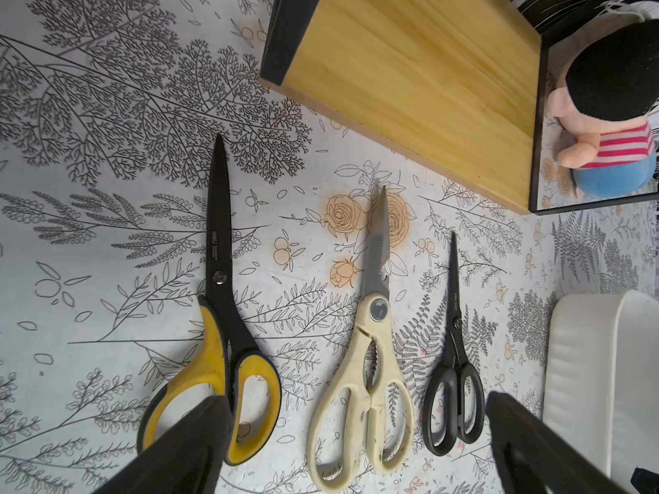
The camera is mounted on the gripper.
Q1. Looking at this photo, is point <116, 40> or point <342, 352> farther from where the picture was taken?
A1. point <342, 352>

Q2. i need the depth for point <318, 440>
A2. 185 millimeters

Q3. Is point <465, 431> more in the foreground than point <213, 45>? Yes or no?
A3. no

Q4. which of point <171, 226> and point <566, 96> does the camera see from farther away
A4. point <566, 96>

Q5. Between point <342, 352> and point <318, 440>, how far is it?
A5. 54 millimeters

Q6. Distance from point <566, 96> to point <465, 431>?
A6. 352 millimeters

Q7. From point <213, 45>, how far is point <116, 40>?
A7. 44 millimeters

